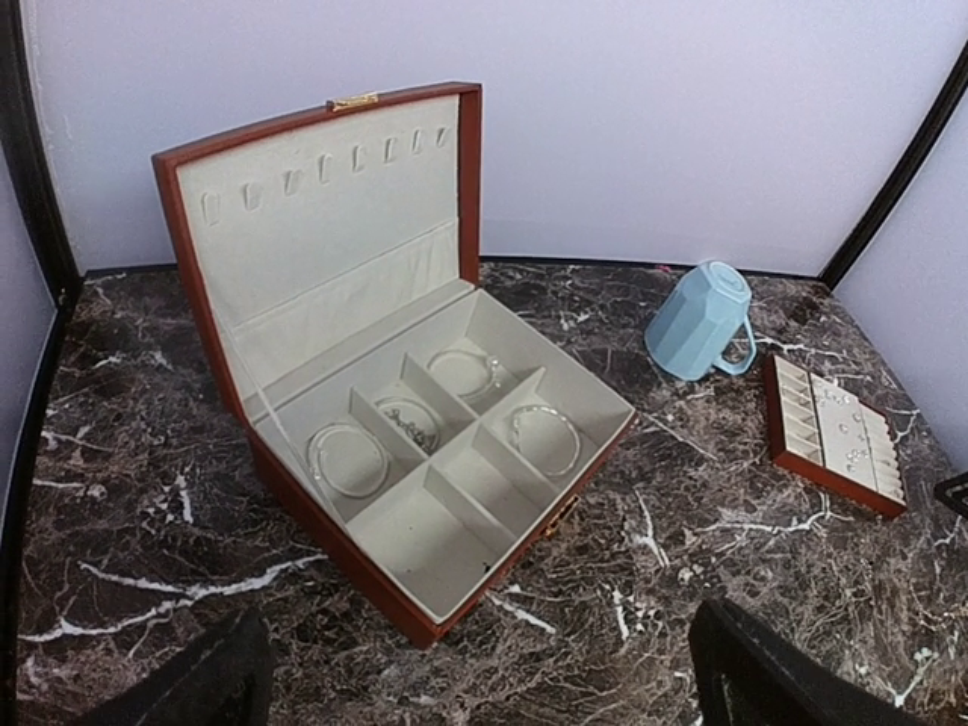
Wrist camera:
Question: Would it be wrong to say the pale blue mug is in the right half of the picture?
Answer: no

Question: If a sheet were pulled sideways across the picture so it covered the pale blue mug before the jewelry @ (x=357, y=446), which side would it come from, right or left?
Answer: right

